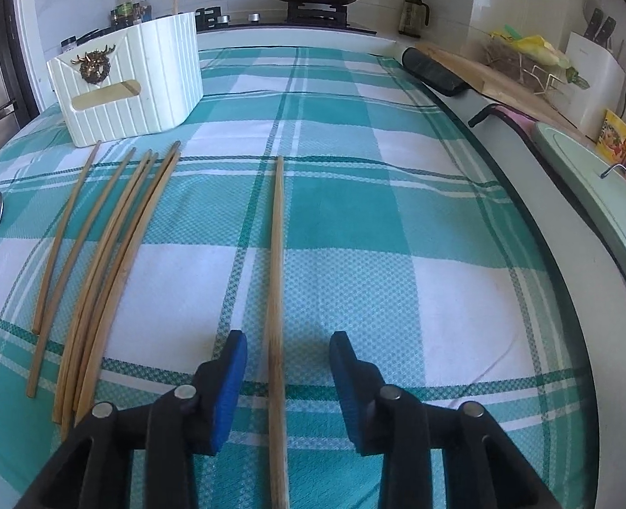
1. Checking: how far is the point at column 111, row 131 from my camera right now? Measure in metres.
0.229
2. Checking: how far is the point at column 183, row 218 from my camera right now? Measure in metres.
0.168
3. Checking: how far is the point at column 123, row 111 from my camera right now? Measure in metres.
0.216
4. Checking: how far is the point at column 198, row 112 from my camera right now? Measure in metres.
0.277
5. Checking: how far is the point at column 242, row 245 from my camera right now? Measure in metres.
0.158
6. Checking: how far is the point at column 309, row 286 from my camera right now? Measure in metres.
0.144
